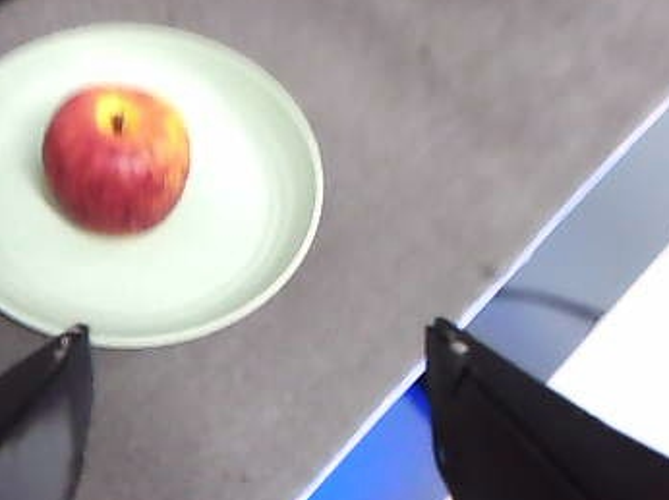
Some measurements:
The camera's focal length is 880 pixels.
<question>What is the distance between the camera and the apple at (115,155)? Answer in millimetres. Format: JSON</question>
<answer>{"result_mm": 397}</answer>
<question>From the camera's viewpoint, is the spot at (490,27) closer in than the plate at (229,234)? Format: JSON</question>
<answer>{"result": false}</answer>
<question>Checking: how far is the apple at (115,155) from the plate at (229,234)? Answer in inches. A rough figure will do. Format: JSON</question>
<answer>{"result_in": 3}</answer>
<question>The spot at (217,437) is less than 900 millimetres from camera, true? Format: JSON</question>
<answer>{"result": true}</answer>
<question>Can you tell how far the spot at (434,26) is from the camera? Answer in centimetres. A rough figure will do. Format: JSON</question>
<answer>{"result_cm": 58}</answer>
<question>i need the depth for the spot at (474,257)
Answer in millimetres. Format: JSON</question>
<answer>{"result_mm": 490}</answer>
